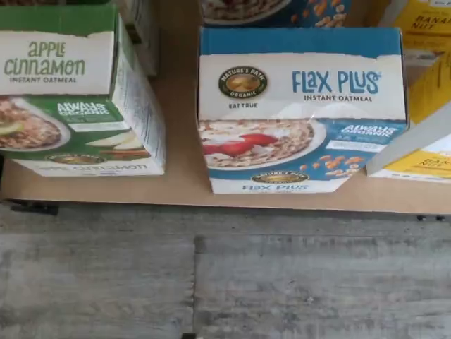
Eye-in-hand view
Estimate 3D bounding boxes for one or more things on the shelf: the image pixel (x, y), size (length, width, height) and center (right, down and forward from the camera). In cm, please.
- blue oatmeal box: [281, 110]; [12.0, 7.3, 20.5]; [4.7, -2.8, 35.1] cm

